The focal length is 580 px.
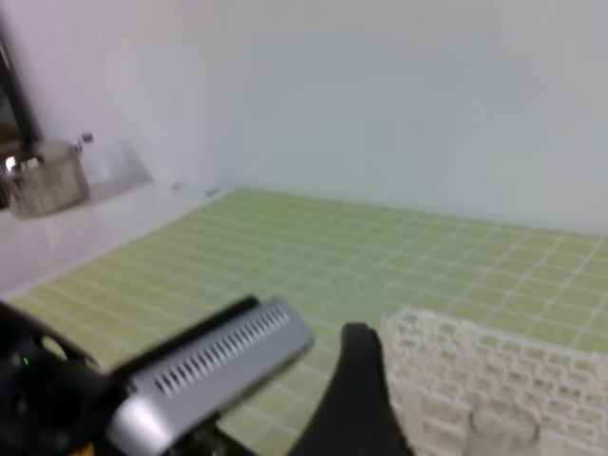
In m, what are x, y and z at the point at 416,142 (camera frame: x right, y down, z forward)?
(0.194, -0.162, 0.916)

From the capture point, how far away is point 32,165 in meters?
1.386

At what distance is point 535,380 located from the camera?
52.2 centimetres

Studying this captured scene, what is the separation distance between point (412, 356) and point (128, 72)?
3.646 feet

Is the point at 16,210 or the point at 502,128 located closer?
the point at 502,128

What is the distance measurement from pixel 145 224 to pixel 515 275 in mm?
757

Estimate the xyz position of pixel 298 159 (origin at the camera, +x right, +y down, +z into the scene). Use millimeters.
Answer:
(9, -164, 1108)

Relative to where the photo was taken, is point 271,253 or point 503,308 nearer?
point 503,308

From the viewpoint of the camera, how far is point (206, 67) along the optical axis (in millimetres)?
1173

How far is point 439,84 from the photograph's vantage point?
0.845 m

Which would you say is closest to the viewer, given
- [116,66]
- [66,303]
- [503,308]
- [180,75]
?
[503,308]

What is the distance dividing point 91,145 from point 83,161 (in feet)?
0.297

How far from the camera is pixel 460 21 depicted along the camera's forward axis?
783 millimetres

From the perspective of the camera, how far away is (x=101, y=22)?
53.35 inches

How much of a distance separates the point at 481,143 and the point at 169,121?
76.1cm

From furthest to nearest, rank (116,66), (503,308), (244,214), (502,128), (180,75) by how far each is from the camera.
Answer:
1. (116,66)
2. (180,75)
3. (244,214)
4. (502,128)
5. (503,308)

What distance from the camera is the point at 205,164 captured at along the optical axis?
1320 millimetres

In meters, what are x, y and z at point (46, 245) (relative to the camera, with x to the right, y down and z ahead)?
(-0.511, 0.003, 1.199)

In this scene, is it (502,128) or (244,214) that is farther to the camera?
(244,214)

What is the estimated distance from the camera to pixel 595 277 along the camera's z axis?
686 mm

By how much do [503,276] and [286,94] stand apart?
1.753 feet

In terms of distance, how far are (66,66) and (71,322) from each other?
97.5cm

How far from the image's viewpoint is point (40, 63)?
164.8 centimetres
